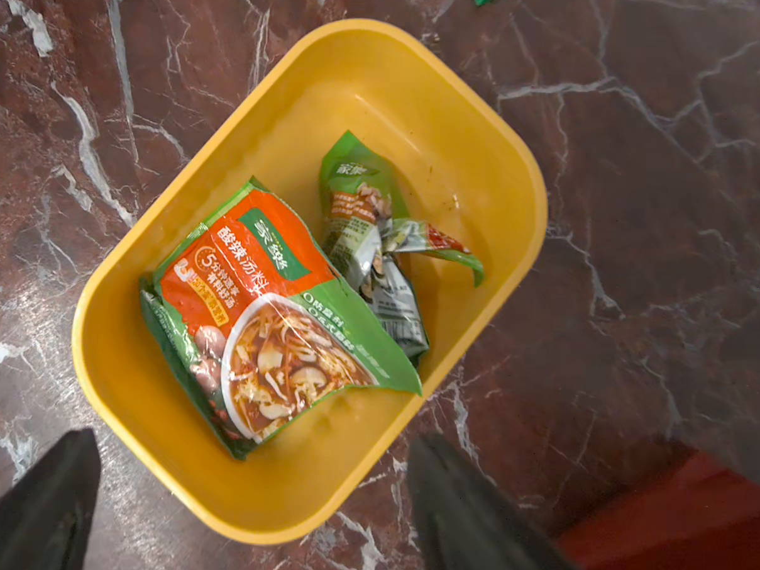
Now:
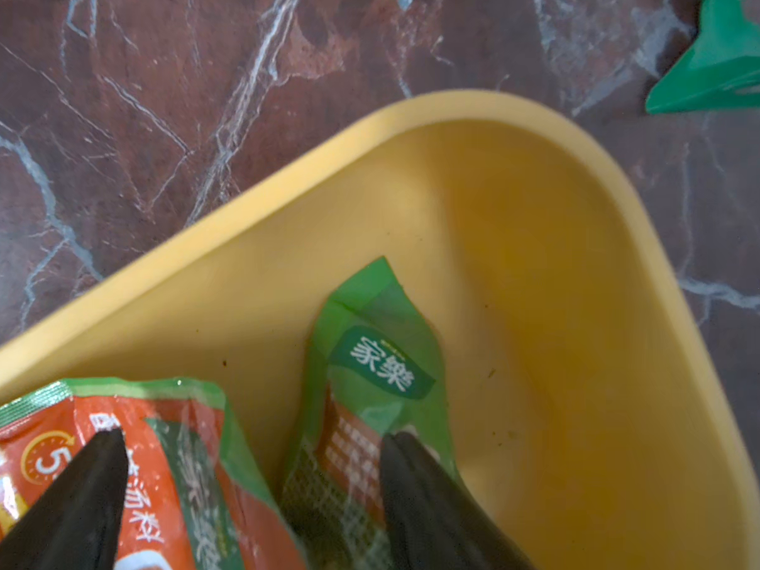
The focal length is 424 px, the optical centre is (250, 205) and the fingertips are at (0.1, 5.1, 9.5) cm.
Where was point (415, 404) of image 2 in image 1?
[368, 176]
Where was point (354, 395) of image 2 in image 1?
[340, 184]
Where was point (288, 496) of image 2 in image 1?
[326, 240]
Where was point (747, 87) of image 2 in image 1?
out of view
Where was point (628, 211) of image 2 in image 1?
[425, 56]
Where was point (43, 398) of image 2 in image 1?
[197, 233]
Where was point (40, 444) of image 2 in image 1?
[201, 253]
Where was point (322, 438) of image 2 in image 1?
[330, 206]
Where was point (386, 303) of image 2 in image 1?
[356, 151]
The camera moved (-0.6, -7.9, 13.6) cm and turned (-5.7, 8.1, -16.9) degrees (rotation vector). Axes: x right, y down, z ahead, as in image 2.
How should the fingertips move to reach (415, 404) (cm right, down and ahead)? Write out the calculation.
Same point in image 1: (368, 176)
Lens distortion: small
Without the rotation = (368, 176) rotated by (5.7, -8.1, 16.9) degrees = (316, 162)
Disparity in y = 162 - 404 = -242 px
Pixels from centre = 162 - 205 = -43 px
Depth = (focal length × move down - pixels from centre × move ahead) / disparity = (424 × (-7.9) - (-43) × 13.6) / (-242) = (-3349.6 - (-584.8)) / (-242) = -2764.8 / (-242) = 11.4 cm
Right of the camera ≈ 4.5 cm
Down from the camera ≈ 5.0 cm
From the fingertips = (right, down, depth) - fingertips = (4.5, 5.0, 11.4) - (0.1, 5.1, 9.5) = (4.4, -0.1, 1.9) cm
Between the fingers? no
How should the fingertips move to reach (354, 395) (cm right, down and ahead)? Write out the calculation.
Same point in image 1: (340, 184)
Lens distortion: small
Without the rotation = (340, 184) rotated by (5.7, -8.1, 16.9) degrees = (288, 161)
Disparity in y = 161 - 395 = -234 px
Pixels from centre = 161 - 205 = -44 px
Depth = (focal length × move down - pixels from centre × move ahead) / disparity = (424 × (-7.9) - (-44) × 13.6) / (-234) = (-3349.6 - (-598.4)) / (-234) = -2751.2 / (-234) = 11.8 cm
Right of the camera ≈ 2.9 cm
Down from the camera ≈ 4.9 cm
From the fingertips = (right, down, depth) - fingertips = (2.9, 4.9, 11.8) - (0.1, 5.1, 9.5) = (2.8, -0.2, 2.3) cm
Between the fingers? no
